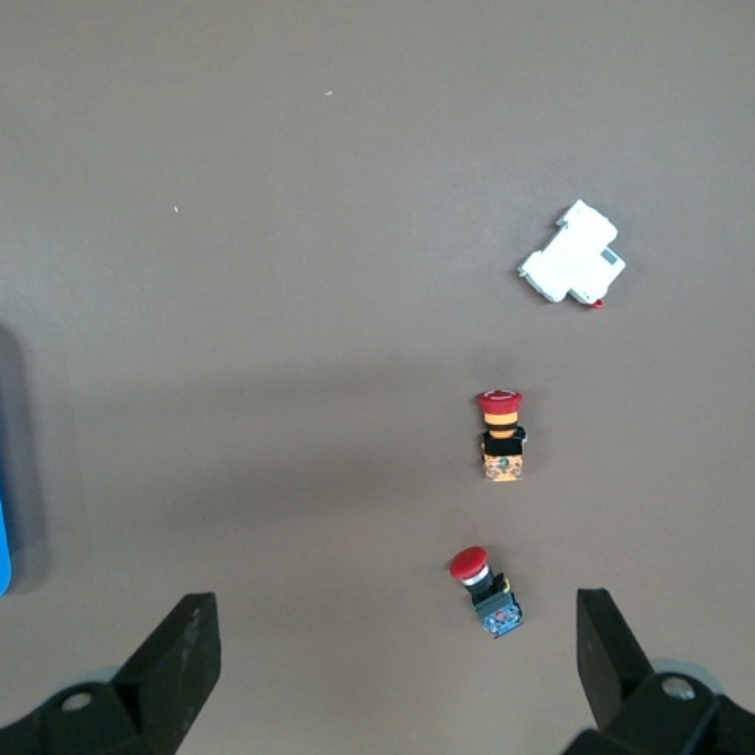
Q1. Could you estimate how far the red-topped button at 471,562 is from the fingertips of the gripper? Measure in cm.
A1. 40.6 cm.

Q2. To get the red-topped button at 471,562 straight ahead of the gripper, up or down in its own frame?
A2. Down.

